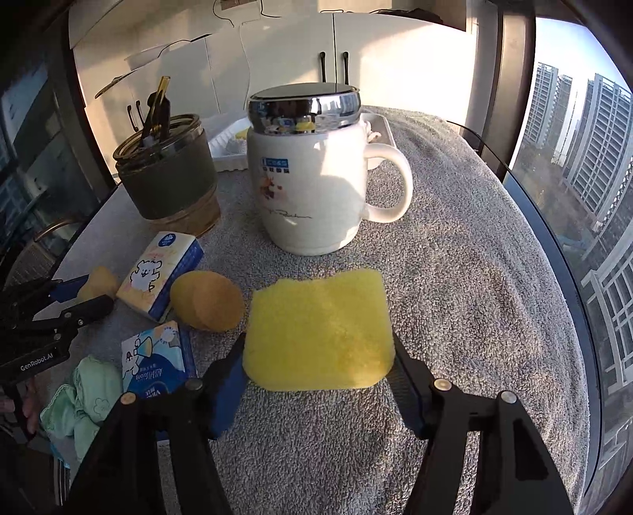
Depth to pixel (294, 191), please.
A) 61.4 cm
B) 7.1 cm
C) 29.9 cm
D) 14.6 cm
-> D
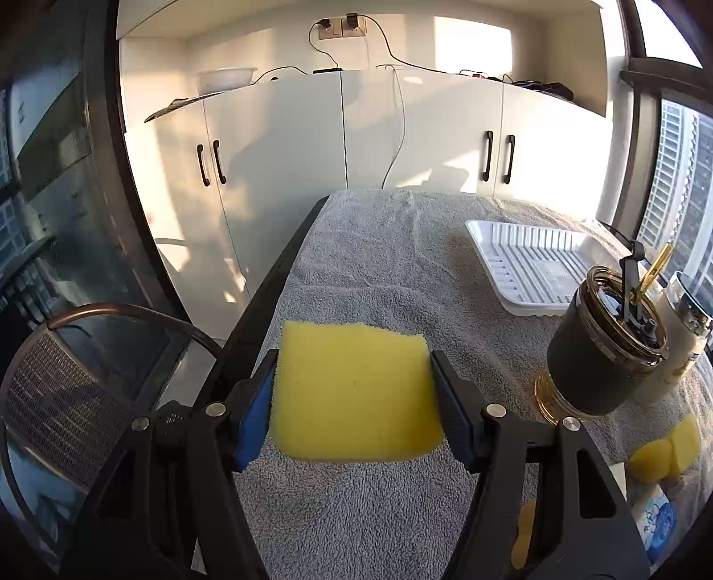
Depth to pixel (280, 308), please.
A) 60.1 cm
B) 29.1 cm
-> B
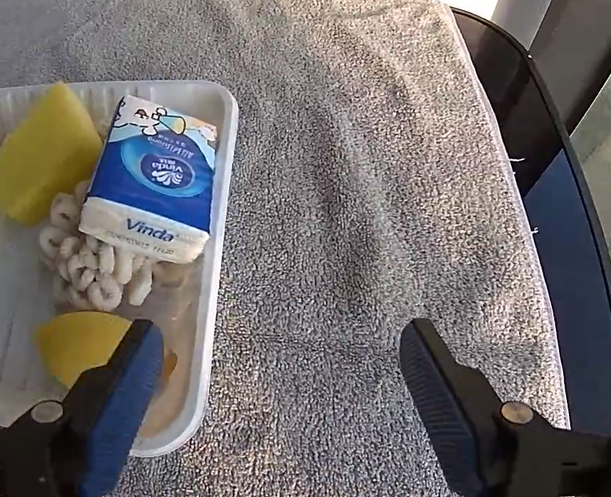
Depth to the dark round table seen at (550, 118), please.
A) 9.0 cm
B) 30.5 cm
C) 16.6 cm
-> B
